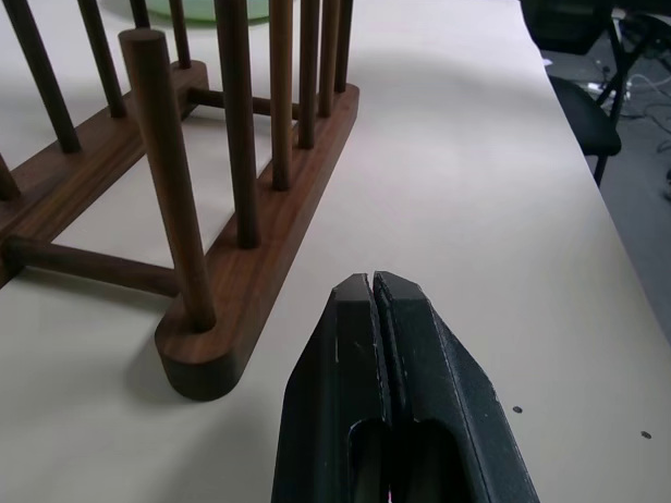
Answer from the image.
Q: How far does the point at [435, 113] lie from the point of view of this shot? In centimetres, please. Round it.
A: 28
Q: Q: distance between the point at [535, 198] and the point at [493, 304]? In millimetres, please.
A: 86
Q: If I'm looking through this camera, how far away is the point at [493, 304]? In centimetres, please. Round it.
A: 16
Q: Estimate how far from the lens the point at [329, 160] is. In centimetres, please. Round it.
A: 21
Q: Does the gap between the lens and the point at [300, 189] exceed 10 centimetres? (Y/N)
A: Y.
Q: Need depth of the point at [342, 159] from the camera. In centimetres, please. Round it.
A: 23
